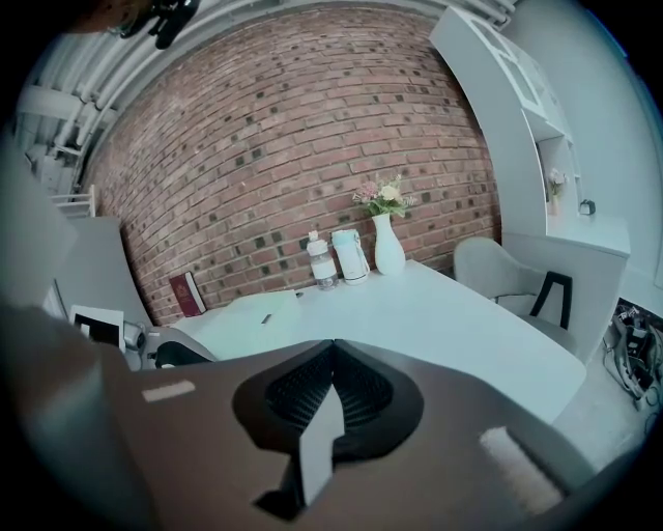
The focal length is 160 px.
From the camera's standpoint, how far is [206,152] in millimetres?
490

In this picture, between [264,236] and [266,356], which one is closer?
[266,356]

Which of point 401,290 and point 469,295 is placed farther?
point 401,290

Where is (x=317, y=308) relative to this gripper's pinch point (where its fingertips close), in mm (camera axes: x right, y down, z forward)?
(-42, 79, 331)

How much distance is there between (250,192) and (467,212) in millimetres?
958

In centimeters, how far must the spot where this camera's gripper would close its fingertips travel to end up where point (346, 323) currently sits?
25.1

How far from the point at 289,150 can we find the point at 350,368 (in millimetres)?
680

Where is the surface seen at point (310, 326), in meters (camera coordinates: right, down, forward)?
(-0.060, 0.156, 0.366)

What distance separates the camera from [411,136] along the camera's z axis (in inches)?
19.87

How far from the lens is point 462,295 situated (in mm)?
289

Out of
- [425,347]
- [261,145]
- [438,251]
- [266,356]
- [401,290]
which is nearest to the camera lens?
[266,356]

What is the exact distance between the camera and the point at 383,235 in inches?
19.01

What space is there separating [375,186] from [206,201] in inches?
27.14

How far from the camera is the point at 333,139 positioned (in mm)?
509

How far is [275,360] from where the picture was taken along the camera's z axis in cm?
7.2

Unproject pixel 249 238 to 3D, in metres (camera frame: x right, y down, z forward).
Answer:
(-0.352, -0.101, 0.592)

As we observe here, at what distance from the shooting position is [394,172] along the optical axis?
0.54 metres

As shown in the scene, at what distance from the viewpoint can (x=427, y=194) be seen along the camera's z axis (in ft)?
1.85

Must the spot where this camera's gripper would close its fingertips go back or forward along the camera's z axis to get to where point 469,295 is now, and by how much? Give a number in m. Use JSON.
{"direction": "forward", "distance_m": 0.172}

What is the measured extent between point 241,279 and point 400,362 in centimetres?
71.8

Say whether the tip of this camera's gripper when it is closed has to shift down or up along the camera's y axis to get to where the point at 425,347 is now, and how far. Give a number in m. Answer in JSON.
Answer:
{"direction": "down", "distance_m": 0.084}

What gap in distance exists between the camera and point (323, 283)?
523 mm

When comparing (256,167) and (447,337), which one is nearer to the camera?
(447,337)

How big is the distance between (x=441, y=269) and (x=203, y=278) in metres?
1.13

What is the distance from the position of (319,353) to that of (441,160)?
81.5cm

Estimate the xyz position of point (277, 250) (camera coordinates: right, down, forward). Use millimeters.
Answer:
(-232, -49, 608)

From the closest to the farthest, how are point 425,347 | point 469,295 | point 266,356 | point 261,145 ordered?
point 266,356 → point 425,347 → point 469,295 → point 261,145
